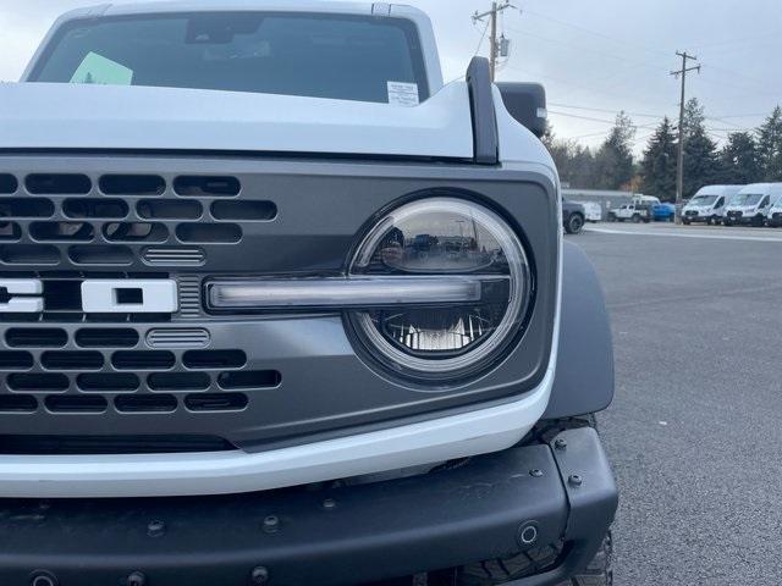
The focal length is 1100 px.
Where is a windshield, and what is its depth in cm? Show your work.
Pixel: (246, 56)
Edges: (48, 49), (422, 60)
Apparent size = √((422 - 48)² + (60 - 49)²) = 374 px
Real size ≈ 141.4 cm
Distance = focal length · real size / apparent size = 1100 · 141.4 / 374 = 415.9 cm
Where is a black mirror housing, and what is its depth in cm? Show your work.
Pixel: (526, 104)
Edges: (506, 82), (545, 131)
Apparent size = √((545 - 506)² + (131 - 82)²) = 63 px
Real size ≈ 17.9 cm
Distance = focal length · real size / apparent size = 1100 · 17.9 / 63 = 312.5 cm
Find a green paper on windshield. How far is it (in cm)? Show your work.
Pixel: (102, 71)
Edges: (77, 68), (132, 75)
Apparent size = √((132 - 77)² + (75 - 68)²) = 55 px
Real size ≈ 18.9 cm
Distance = focal length · real size / apparent size = 1100 · 18.9 / 55 = 378.0 cm
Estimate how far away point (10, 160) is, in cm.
229.1
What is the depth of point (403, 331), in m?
2.434
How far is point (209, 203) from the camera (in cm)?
230.8
